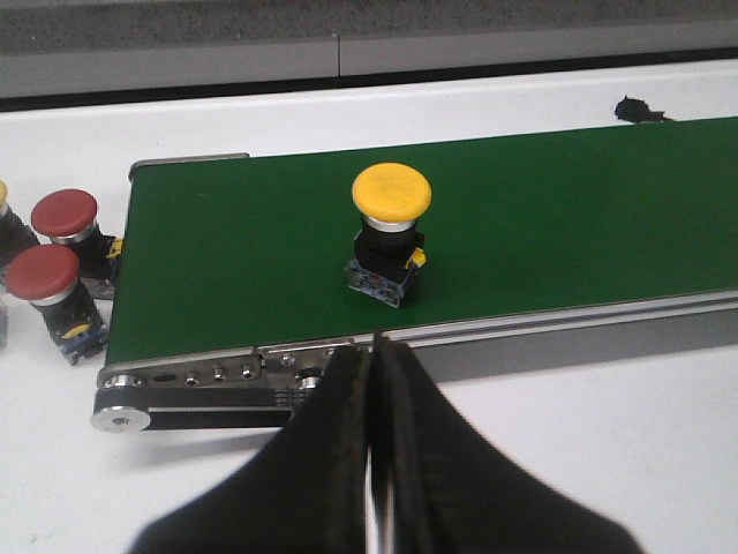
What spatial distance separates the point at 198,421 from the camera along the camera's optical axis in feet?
0.987

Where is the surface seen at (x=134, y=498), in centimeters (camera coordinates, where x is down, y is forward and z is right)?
(13.6, 31.5, -13.0)

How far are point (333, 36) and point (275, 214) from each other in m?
0.235

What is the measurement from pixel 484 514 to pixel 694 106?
1.982 feet

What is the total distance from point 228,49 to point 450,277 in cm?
31.9

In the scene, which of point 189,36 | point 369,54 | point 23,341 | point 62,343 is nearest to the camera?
point 62,343

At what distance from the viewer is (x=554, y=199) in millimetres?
373

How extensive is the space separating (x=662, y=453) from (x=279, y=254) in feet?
0.839

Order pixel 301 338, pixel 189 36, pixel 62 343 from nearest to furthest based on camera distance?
1. pixel 301 338
2. pixel 62 343
3. pixel 189 36

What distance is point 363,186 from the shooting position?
0.267 m

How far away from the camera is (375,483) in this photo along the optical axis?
0.112 m

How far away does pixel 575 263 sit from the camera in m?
0.339

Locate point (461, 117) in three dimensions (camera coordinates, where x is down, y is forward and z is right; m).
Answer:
(-0.127, 0.537, 0.087)

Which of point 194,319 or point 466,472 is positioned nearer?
point 466,472

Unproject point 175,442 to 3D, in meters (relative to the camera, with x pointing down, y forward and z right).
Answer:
(0.112, 0.335, -0.114)

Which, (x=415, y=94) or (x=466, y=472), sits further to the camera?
(x=415, y=94)

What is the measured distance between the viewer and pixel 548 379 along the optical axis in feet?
1.204

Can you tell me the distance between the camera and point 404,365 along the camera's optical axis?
0.107m

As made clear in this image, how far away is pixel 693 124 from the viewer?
16.77 inches

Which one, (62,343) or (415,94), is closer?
(62,343)

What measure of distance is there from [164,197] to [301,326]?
0.440 ft

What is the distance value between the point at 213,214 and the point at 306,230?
60mm

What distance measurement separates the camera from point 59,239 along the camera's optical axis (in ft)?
1.124
